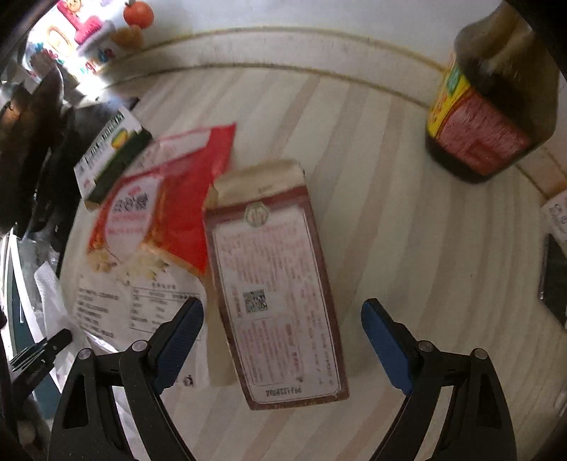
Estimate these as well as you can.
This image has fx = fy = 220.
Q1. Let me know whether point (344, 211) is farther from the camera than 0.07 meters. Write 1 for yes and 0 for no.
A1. 1

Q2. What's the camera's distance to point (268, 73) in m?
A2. 0.16 meters.

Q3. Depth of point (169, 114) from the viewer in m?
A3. 0.16 meters.

